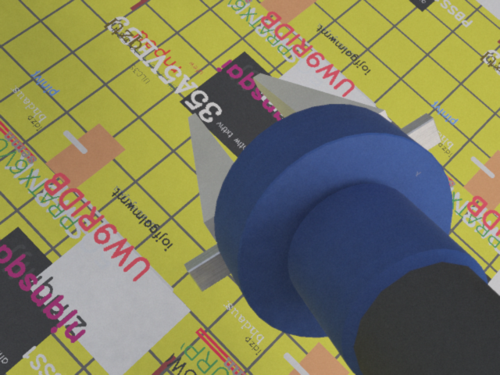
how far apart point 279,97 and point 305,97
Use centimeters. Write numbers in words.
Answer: two centimetres
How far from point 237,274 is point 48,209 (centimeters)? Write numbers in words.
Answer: twenty-six centimetres
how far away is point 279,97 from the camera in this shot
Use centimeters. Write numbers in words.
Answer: thirty-four centimetres
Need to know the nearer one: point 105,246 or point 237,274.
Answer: point 237,274
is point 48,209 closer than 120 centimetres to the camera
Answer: yes
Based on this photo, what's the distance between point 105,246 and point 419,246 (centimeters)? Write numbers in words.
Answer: thirty centimetres
